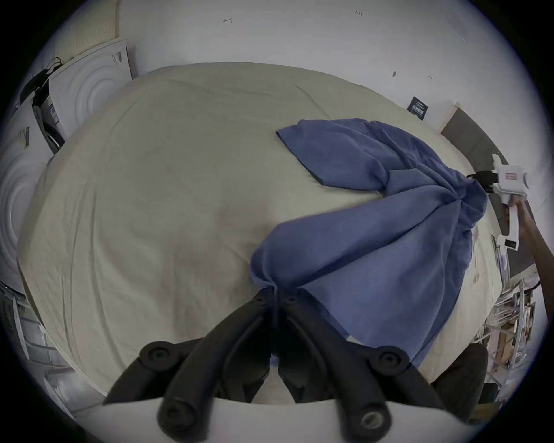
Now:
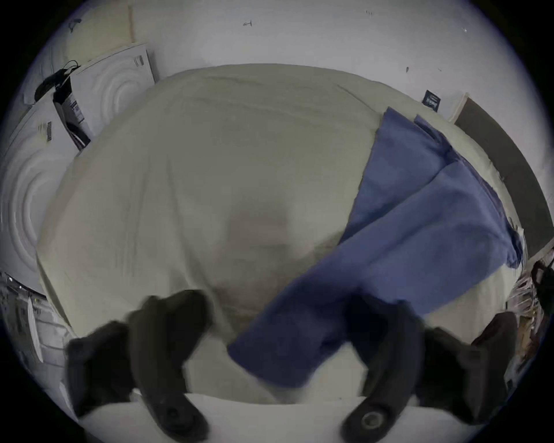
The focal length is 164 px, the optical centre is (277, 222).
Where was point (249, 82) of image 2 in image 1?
[200, 86]
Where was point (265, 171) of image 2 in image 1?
[152, 208]
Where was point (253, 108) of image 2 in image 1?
[179, 123]
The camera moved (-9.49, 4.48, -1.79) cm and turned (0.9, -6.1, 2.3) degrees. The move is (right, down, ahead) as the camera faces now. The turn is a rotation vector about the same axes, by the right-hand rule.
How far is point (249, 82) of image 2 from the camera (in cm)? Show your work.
In image 1: (200, 86)
Lens distortion: too large to triangulate
Estimated depth ≈ 31.4 cm
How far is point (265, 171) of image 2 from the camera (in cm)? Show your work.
In image 1: (152, 208)
Lens distortion: too large to triangulate
Estimated depth ≈ 15.8 cm
